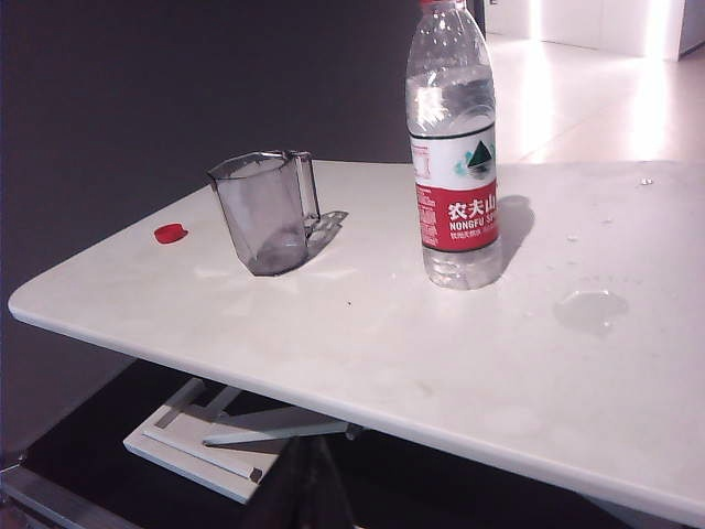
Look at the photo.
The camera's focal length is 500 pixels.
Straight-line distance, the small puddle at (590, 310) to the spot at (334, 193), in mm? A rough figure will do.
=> 383
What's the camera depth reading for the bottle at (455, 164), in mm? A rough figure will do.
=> 353
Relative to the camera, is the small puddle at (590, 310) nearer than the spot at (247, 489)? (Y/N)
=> Y
